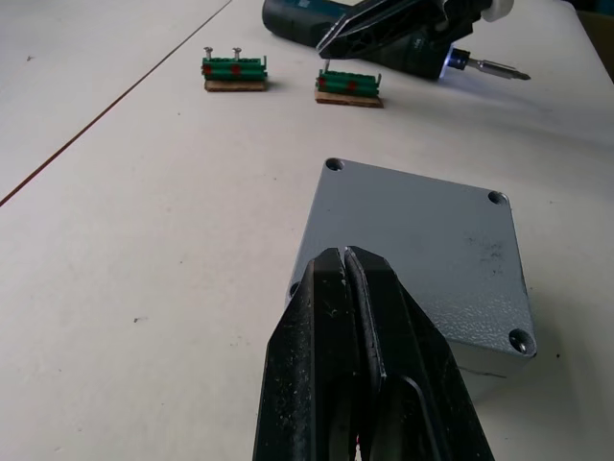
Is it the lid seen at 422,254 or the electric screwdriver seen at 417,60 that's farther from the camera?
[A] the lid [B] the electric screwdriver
[B]

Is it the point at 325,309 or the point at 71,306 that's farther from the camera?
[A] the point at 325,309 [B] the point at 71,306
[B]

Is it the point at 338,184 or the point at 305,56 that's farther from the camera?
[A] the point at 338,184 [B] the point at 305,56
[B]

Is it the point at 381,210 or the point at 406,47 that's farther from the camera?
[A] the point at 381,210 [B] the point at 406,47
[B]

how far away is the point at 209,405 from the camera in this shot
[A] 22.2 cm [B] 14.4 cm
[B]

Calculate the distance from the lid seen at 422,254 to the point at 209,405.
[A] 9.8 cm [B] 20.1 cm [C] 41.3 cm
[A]

